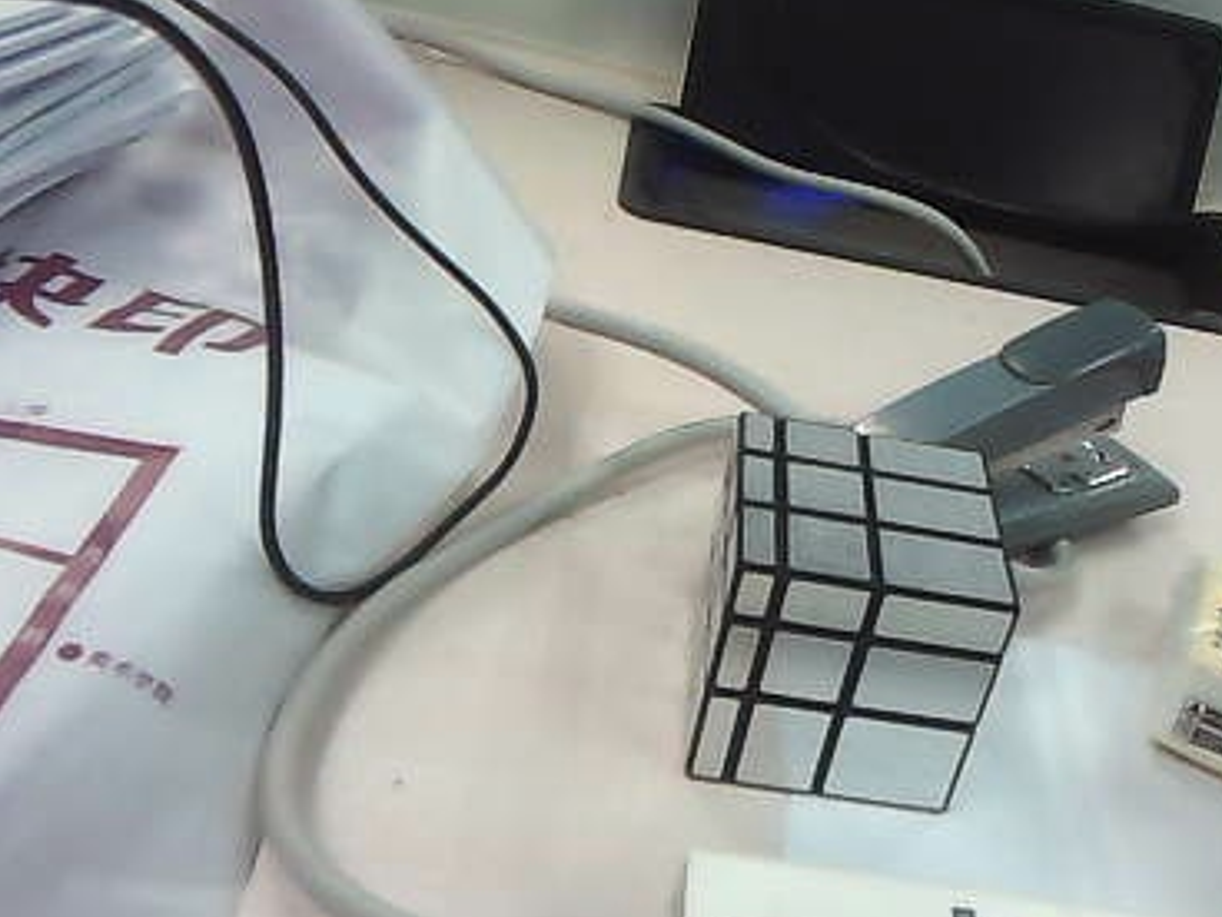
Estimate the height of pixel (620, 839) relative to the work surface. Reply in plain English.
Its height is 0.0 cm.
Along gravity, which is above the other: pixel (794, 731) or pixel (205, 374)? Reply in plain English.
It's pixel (205, 374).
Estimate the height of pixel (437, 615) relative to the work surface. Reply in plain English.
It's 0.0 cm up.
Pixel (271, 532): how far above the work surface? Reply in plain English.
Its height is 3.7 cm.
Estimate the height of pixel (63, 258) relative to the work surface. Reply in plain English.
It's 3.4 cm up.
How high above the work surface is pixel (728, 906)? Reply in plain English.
It's 3.6 cm up.
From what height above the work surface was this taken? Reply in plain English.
The camera is at 23.2 cm.
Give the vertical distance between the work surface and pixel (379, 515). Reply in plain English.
Its height is 2.0 cm.
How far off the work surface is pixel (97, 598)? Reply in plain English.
Its height is 3.4 cm.
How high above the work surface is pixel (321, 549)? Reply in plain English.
Its height is 2.2 cm.
